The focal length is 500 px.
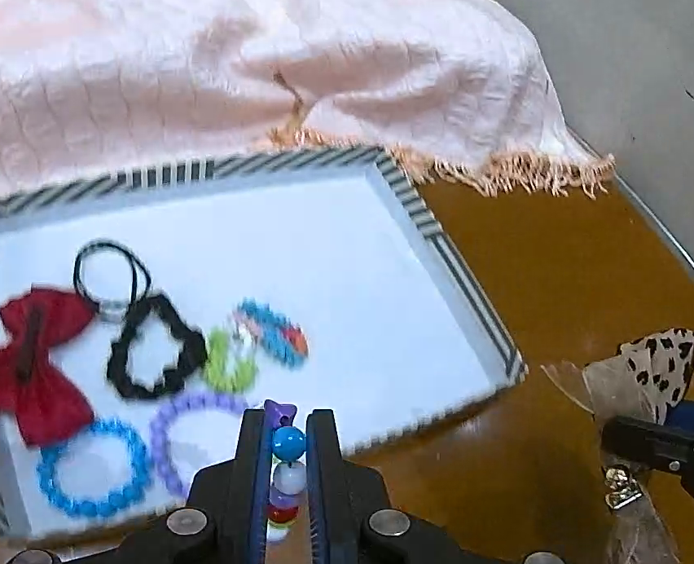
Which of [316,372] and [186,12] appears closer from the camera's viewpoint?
[316,372]

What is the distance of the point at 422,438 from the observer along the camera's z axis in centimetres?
30.6

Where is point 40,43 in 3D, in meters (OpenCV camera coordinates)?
(-0.210, -0.172, 0.275)

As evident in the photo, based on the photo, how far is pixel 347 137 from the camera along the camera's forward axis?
457 millimetres

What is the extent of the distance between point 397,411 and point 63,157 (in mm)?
314

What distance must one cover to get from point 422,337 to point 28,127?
1.076 ft

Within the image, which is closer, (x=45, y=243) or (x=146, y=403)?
(x=146, y=403)

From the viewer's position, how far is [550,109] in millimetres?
562

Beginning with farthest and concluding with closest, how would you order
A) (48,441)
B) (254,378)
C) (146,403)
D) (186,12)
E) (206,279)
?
1. (186,12)
2. (206,279)
3. (254,378)
4. (146,403)
5. (48,441)

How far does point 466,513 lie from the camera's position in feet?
0.927

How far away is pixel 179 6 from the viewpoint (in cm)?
35.9

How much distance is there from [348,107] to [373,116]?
2.6cm

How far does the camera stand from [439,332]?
0.360 metres

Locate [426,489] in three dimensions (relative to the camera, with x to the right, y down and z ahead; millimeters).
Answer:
(51, 126, 286)

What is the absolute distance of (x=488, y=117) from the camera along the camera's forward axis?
466 millimetres

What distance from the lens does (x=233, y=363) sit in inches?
11.67

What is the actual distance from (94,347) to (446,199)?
13.02 inches

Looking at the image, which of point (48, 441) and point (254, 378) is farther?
point (254, 378)

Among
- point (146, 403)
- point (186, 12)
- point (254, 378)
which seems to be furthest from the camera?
point (186, 12)

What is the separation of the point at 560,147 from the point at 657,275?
7.69 inches

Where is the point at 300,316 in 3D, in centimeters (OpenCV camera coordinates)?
(-3.1, 2.3, 33.2)

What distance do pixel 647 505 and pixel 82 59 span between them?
424 mm

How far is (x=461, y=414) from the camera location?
12.80 inches
